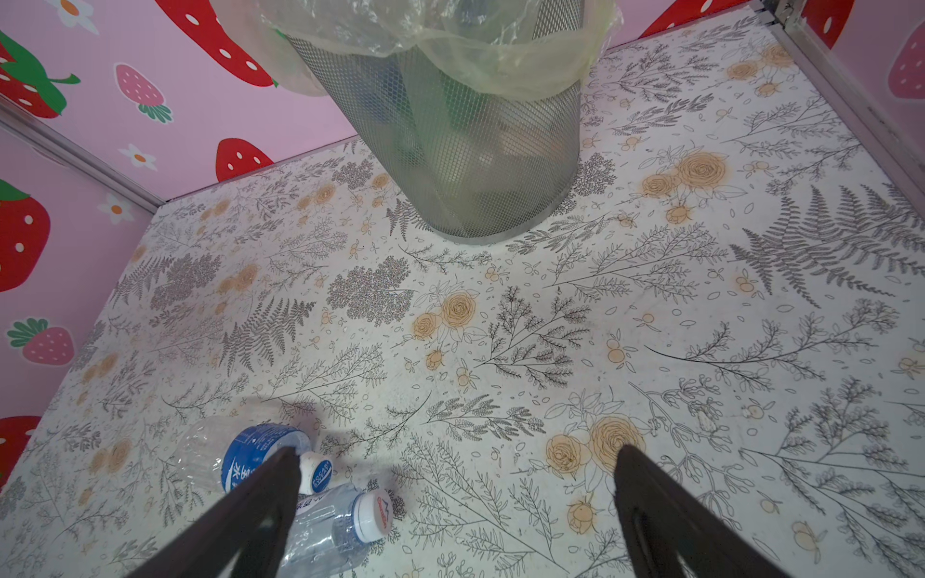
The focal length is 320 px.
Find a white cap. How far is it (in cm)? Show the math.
Location: (374, 504)
Endpoints: (353, 518), (392, 514)
Size in pixels = √((392 − 353)² + (518 − 514)²) = 39 px
Physical size ≈ 3.1 cm
Depth = focal length × physical size / size in pixels = 320 × 3.1 / 39 = 25.4 cm
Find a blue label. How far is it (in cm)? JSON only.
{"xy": [245, 454], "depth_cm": 29.2}
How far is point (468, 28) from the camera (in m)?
0.170
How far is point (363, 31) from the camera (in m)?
0.156
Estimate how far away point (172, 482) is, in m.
0.386
